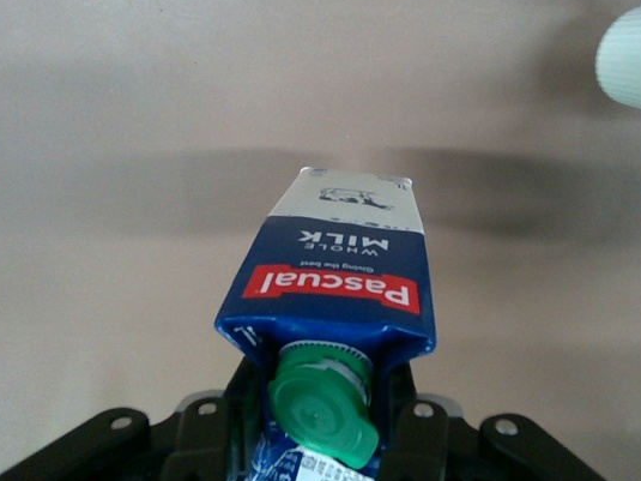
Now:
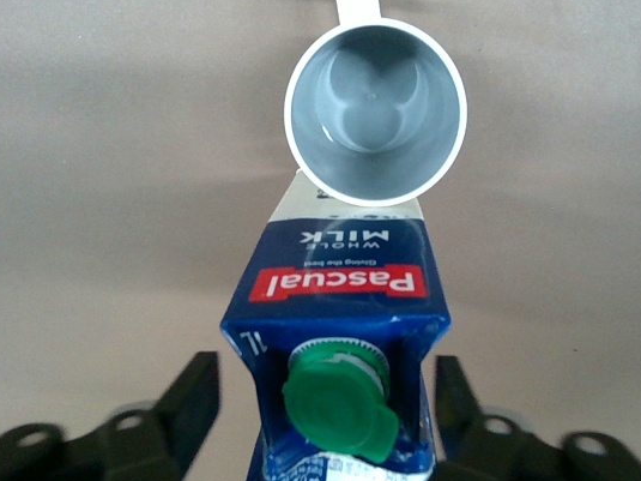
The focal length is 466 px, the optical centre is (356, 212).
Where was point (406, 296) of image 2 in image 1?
moved
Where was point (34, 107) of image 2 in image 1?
[330, 98]
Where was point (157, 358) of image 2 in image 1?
hidden
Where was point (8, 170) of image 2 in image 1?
[306, 146]
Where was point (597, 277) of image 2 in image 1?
out of view
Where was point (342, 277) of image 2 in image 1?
moved
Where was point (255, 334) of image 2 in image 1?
moved
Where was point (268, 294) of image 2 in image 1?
moved
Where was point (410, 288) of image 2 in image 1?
moved
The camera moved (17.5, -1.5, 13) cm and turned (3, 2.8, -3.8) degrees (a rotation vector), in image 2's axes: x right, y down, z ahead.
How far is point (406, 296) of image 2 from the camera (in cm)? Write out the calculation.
Same point in image 1: it moved, so can't triangulate
Depth by eye ≈ 14.2 cm
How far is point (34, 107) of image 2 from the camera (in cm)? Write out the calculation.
Same point in image 1: (330, 98)
Lens distortion: small
Corrected for the turn = (330, 98) rotated by (-3, -2.8, 3.8) degrees = (314, 121)
Disparity in x = 314 − 34 = 280 px
Pixels from centre = 314 − 356 = -42 px
Depth = (focal length × move right − pixels from centre × move ahead) / disparity = (466 × 17.5 − (-42) × 13) / 280 = (8155 − (-546)) / 280 = 8701 / 280 = 31.1 cm
